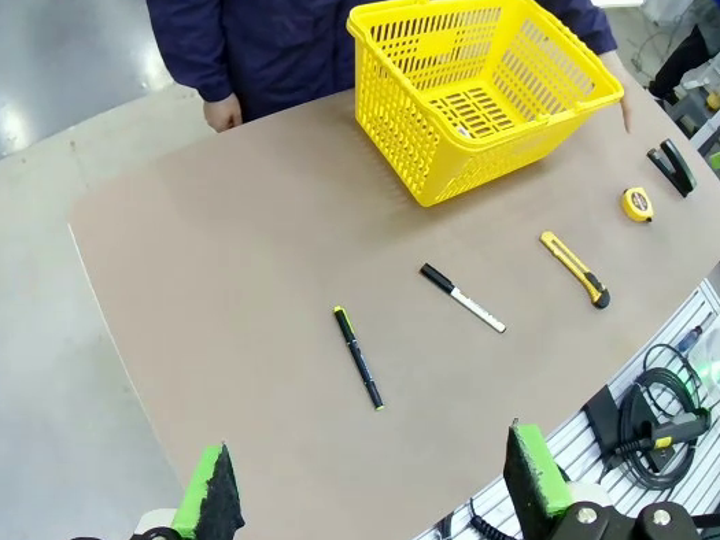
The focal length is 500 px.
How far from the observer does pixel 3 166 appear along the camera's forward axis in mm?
1551

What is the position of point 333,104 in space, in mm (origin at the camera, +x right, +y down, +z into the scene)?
(-39, -260, 754)

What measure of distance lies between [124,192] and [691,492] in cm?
109.9

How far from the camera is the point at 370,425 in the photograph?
550 mm

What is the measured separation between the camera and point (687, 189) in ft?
2.751

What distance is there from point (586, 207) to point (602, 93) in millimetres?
196

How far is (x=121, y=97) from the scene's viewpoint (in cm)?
179.5

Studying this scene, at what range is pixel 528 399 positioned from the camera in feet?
1.974

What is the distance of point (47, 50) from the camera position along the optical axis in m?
1.859

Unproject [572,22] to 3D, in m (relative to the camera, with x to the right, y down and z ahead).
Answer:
(0.372, -0.431, 0.738)

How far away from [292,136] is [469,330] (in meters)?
0.374

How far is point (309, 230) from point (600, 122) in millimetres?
644

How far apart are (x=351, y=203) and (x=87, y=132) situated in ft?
5.005

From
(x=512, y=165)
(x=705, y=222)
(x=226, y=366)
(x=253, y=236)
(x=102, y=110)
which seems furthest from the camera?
(x=102, y=110)

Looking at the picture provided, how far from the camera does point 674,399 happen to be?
81.1 cm

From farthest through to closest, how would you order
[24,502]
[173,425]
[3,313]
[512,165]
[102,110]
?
[102,110] → [3,313] → [24,502] → [512,165] → [173,425]

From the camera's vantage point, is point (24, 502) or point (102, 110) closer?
point (24, 502)

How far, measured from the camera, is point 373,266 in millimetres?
641

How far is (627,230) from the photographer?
0.769m

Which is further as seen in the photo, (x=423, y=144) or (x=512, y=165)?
(x=512, y=165)

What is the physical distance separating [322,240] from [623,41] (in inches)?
129.60

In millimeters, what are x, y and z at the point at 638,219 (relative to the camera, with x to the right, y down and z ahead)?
(491, -92, 781)

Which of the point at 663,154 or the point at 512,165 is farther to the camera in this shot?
the point at 663,154
